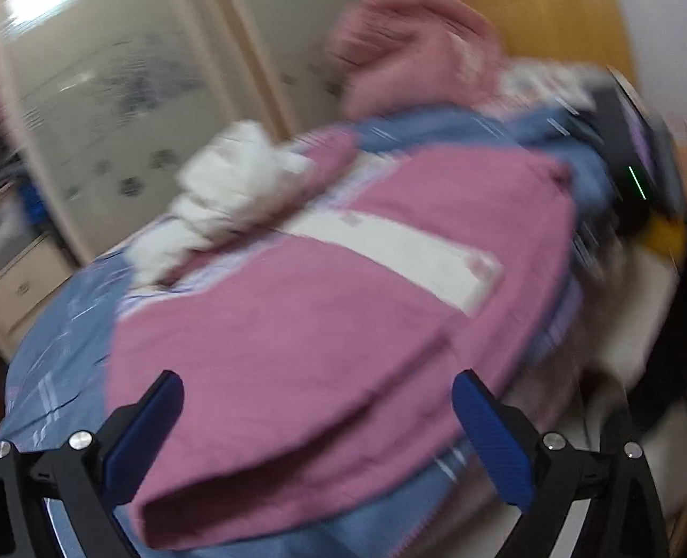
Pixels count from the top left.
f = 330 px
**Question:** In this photo, does the white snap placket located at 396,248 lie less than 10 centimetres from the point the shot was taken from? True or false?
**Answer:** false

**Question:** Which is the more faraway one, the point at 385,481 or the pink quilted jacket located at 316,313?
**Answer:** the pink quilted jacket located at 316,313

**Question:** Is the point at 456,456 less than 15 centimetres out from the lens? True or false?
**Answer:** false

**Question:** Can you tell me whether the point at 191,536 or the point at 300,131 is closer to the camera?
**Answer:** the point at 191,536

**Question:** Which one is farther, camera-wise: the point at 51,186 or the point at 348,357?
**Answer:** the point at 51,186

**Question:** What's the as-the-crow-flies distance from the point at 51,186 to the white snap placket located at 396,248 in centimeters?
**Answer:** 123.9 centimetres

**Question:** Tell me the distance from the camera to the point at 390,515. Report lengths in centimeters.
**Answer:** 17.3 centimetres

**Question:** Could you work out the distance between the point at 191,536 and the pink quilted jacket located at 316,313 in centimeters?
**Answer:** 18.6 centimetres

